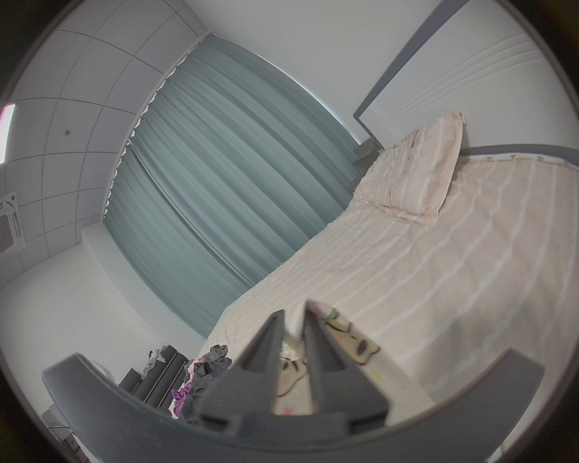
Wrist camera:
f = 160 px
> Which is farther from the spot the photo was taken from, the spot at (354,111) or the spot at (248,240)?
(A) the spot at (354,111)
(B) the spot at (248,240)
(B)
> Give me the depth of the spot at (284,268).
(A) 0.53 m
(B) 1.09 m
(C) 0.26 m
(B)
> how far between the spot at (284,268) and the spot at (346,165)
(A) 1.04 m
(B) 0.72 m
(A)
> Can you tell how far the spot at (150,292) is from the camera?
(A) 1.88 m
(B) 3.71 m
(A)
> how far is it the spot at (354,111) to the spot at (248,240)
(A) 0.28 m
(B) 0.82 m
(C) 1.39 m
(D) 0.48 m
(C)
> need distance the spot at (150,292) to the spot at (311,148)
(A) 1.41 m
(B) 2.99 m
(B)
